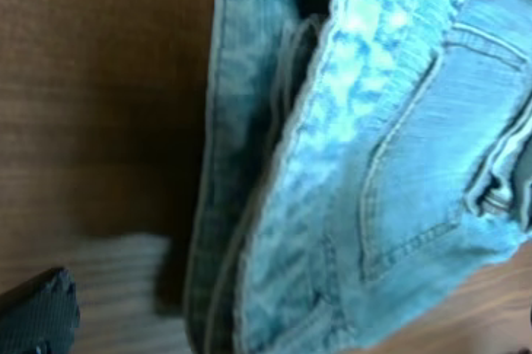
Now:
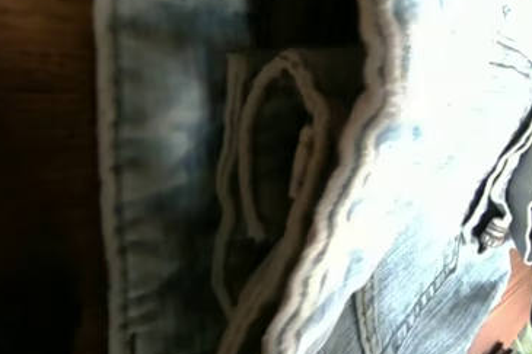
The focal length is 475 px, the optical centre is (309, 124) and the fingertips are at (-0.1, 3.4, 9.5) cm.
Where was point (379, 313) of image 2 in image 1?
[379, 228]
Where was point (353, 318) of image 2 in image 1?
[355, 217]
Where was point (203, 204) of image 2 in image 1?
[261, 108]
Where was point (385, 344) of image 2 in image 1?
[382, 252]
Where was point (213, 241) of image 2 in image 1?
[266, 136]
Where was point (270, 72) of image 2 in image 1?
[304, 26]
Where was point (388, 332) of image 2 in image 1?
[386, 245]
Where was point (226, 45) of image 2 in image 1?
[283, 15]
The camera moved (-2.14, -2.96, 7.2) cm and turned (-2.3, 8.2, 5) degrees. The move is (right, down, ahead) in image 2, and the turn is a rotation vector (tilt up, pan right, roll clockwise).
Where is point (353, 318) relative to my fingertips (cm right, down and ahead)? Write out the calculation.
Match in image 1: (355, 217)
Lens distortion: small
Without the rotation = (355, 217) rotated by (2.3, -8.2, -5) degrees = (294, 196)
Shift in y = 196 - 318 = -122 px
Pixels from centre = 196 - 124 = 72 px
Depth = (focal length × move down - pixels from centre × move ahead) / shift = (475 × (-2.96) - 72 × 7.2) / (-122) = (-1406 - 518.4) / (-122) = -1924.4 / (-122) = 15.8 cm
Right of the camera = (x - centre x) × depth / focal length = (353 - 309) × 15.8 / 475 = 1.5 cm
Down from the camera = (y - centre y) × depth / focal length = (318 - 124) × 15.8 / 475 = 6.5 cm
From the fingertips = (right, down, depth) - fingertips = (1.5, 6.5, 15.8) - (-0.1, 3.4, 9.5) = (1.6, 3.1, 6.3) cm
Is that point where the fingertips would close? no
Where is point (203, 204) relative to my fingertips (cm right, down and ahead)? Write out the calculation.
Match in image 1: (261, 108)
Lens distortion: small
Without the rotation = (261, 108) rotated by (2.3, -8.2, -5) degrees = (189, 96)
Shift in y = 96 - 204 = -108 px
Pixels from centre = 96 - 124 = -28 px
Depth = (focal length × move down - pixels from centre × move ahead) / shift = (475 × (-2.96) - (-28) × 7.2) / (-108) = (-1406 - (-201.6)) / (-108) = -1204.4 / (-108) = 11.2 cm
Right of the camera = (x - centre x) × depth / focal length = (203 - 309) × 11.2 / 475 = -2.5 cm
Down from the camera = (y - centre y) × depth / focal length = (204 - 124) × 11.2 / 475 = 1.9 cm
From the fingertips = (right, down, depth) - fingertips = (-2.5, 1.9, 11.2) - (-0.1, 3.4, 9.5) = (-2.4, -1.5, 1.7) cm
Is that point where the fingertips would close? no
